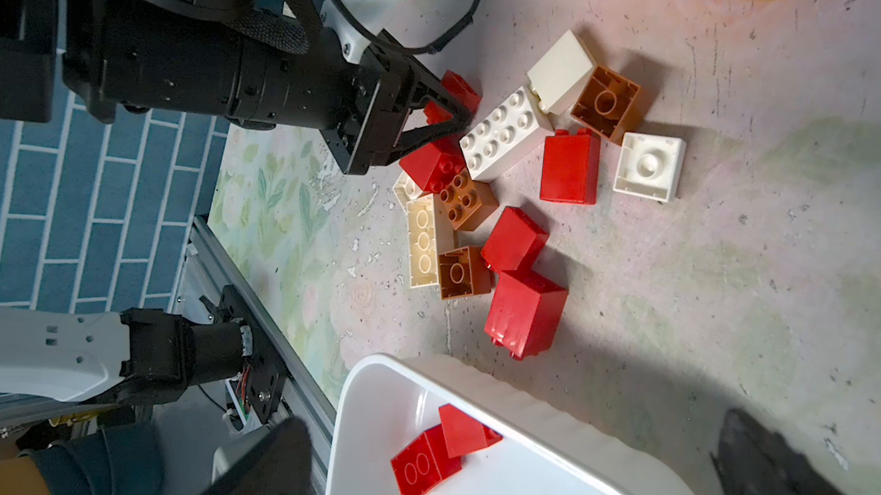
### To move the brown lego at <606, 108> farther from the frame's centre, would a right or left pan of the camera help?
left

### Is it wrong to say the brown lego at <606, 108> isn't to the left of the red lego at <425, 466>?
no

